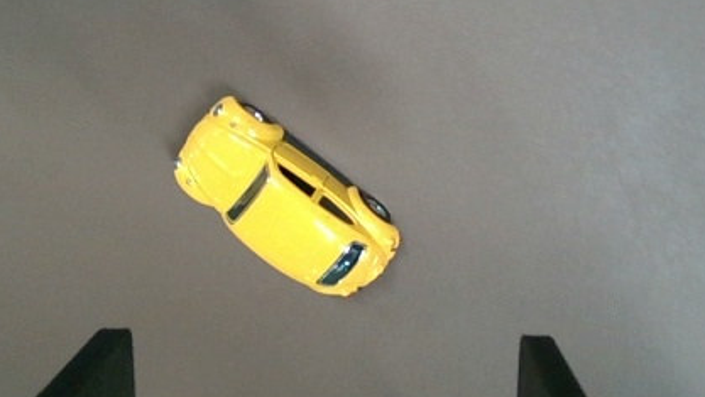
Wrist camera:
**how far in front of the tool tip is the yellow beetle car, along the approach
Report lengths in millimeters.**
106 mm.

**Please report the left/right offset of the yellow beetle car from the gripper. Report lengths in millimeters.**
Left by 17 mm.

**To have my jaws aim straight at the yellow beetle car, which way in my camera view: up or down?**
Up.

